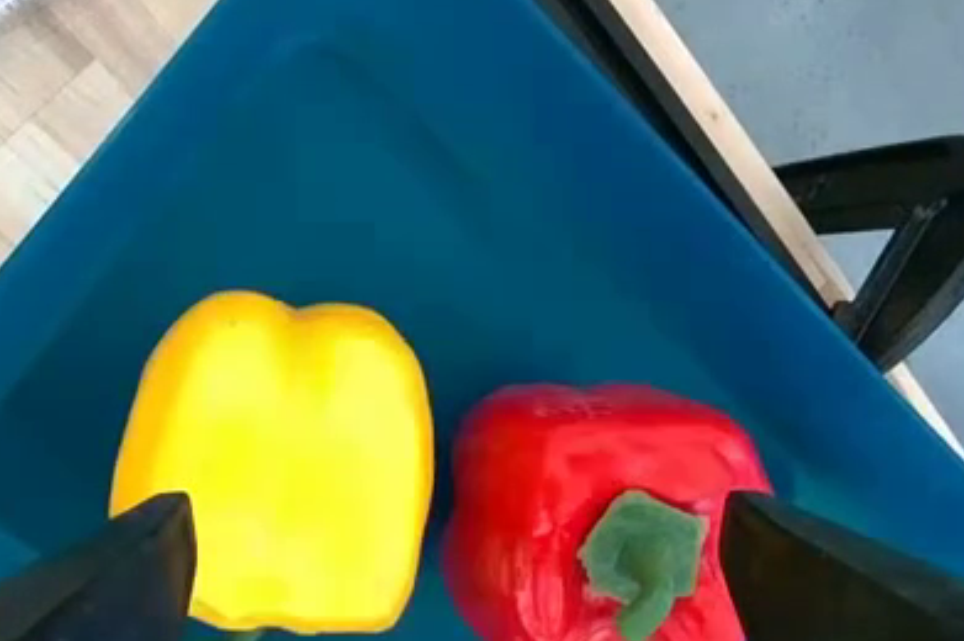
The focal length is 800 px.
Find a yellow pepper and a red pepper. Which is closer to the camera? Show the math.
Yellow pepper: pixel (279, 417), depth ≈ 15.8 cm
Red pepper: pixel (597, 472), depth ≈ 18.2 cm
Depths: 15.8 < 18.2
Closer: yellow pepper
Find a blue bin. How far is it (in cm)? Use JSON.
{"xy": [378, 154], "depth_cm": 22.9}
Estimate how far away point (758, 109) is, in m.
1.212
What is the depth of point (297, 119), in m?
0.222
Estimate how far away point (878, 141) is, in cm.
127.7
